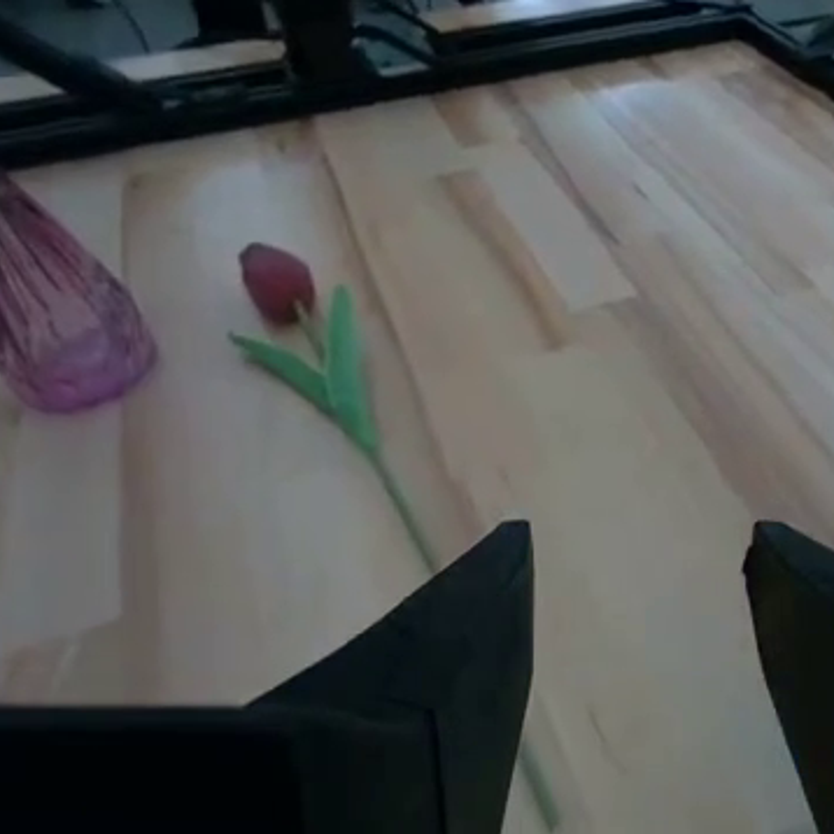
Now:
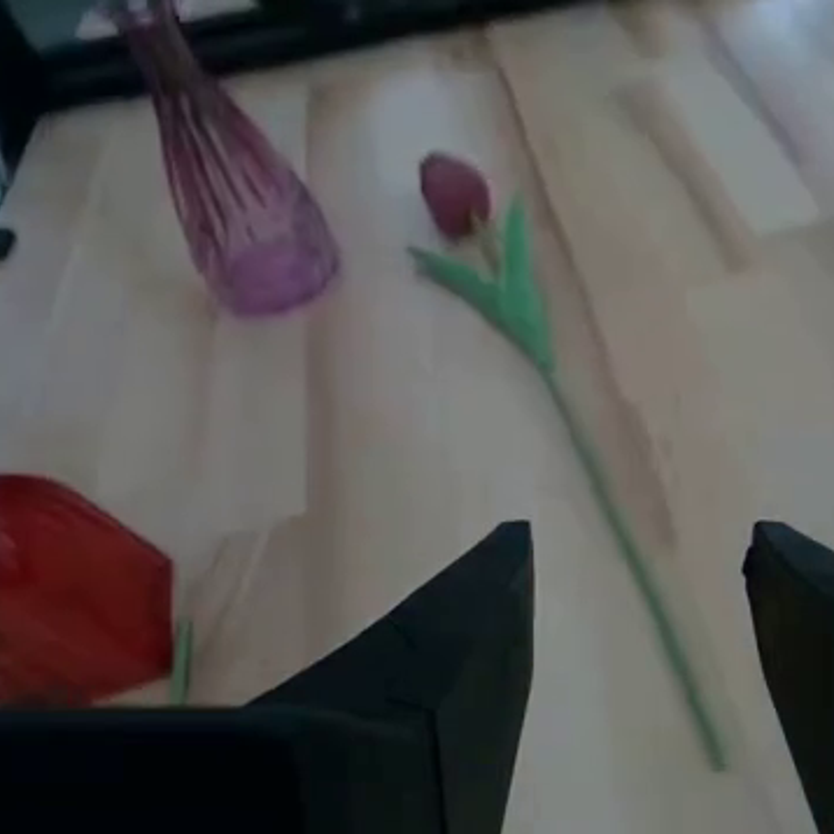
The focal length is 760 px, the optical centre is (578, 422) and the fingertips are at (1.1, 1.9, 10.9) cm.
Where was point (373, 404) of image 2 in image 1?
[194, 498]
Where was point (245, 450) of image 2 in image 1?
[49, 557]
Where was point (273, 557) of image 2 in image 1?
[83, 667]
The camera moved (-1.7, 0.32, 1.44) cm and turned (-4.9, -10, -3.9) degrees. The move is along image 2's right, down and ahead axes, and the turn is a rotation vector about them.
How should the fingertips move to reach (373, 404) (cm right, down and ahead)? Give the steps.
Match in image 1: (194, 498)
Lens distortion: small, but the shift is too small to rely on once the turn is undone
Depth: about 33.6 cm
Right of the camera = (x - centre x) * depth / focal length = (373 - 578) * 33.6 / 760 = -9.1 cm
Down from the camera = (y - centre y) * depth / focal length = (404 - 422) * 33.6 / 760 = -0.8 cm
Offset = (right, down, depth) - fingertips = (-9.1, -0.8, 33.6) - (1.1, 1.9, 10.9) = (-10.2, -2.7, 22.7) cm
Between the fingers? no
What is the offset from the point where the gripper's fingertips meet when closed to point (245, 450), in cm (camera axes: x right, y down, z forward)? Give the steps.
Match in image 1: (49, 557)
Lens distortion: small, but the shift is too small to rely on once the turn is undone
Depth: about 32.6 cm
Right of the camera = (x - centre x) * depth / focal length = (245 - 578) * 32.6 / 760 = -14.3 cm
Down from the camera = (y - centre y) * depth / focal length = (450 - 422) * 32.6 / 760 = 1.2 cm
Offset = (right, down, depth) - fingertips = (-14.3, 1.2, 32.6) - (1.1, 1.9, 10.9) = (-15.4, -0.7, 21.7) cm
Between the fingers? no
